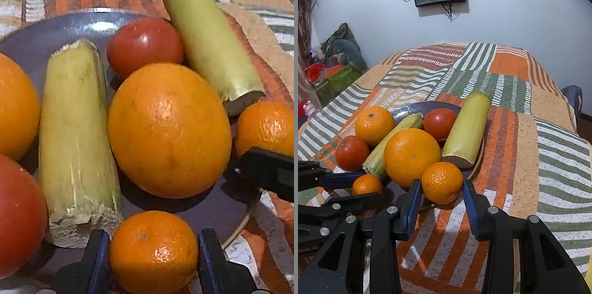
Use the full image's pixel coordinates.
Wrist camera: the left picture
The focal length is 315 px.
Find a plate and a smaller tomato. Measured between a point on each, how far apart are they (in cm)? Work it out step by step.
Plate: at (62, 31), depth ≈ 20.2 cm
Smaller tomato: at (146, 46), depth ≈ 16.7 cm
Offset across the image ≈ 6.5 cm
Depth offset = 20.2 - 16.7 = 3.5 cm
Total distance = √(offset across the image² + depth offset²) = √(6.5² + 3.5²) = 7.4 cm
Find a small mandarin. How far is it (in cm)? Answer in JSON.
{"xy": [153, 253], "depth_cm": 10.5}
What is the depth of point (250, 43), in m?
0.248
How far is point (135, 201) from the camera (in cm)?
15.6
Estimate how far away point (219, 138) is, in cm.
13.8
